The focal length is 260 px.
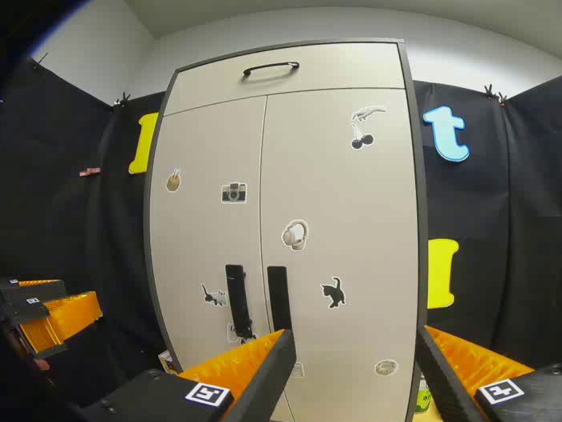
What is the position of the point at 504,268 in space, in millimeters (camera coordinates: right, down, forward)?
(827, 254, 679)

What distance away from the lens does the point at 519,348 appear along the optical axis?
0.48m

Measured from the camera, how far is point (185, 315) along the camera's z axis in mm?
510

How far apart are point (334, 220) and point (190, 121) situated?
416 mm

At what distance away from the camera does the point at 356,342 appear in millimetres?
419

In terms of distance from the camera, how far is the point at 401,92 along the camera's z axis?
0.43 meters

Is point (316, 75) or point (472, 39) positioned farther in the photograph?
point (472, 39)

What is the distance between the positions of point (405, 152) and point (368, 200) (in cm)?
12.6

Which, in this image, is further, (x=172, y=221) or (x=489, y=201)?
(x=489, y=201)

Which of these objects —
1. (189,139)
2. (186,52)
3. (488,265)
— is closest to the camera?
(189,139)

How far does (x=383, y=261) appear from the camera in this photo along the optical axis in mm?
415

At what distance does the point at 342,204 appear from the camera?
446 mm

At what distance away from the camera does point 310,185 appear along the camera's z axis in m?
0.47

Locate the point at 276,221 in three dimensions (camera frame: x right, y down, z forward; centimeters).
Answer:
(-0.9, 2.3, 48.0)

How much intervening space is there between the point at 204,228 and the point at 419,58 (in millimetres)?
1388

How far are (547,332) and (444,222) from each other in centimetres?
64.8

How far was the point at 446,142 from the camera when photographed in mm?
898

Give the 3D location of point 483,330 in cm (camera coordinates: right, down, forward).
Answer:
(78.3, 57.3, 69.8)

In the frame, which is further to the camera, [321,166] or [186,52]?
[186,52]

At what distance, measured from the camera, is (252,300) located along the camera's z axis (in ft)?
1.64

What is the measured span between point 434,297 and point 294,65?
1.02 m

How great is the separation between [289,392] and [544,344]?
0.81 metres

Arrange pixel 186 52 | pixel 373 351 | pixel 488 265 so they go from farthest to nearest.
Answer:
pixel 186 52 → pixel 488 265 → pixel 373 351
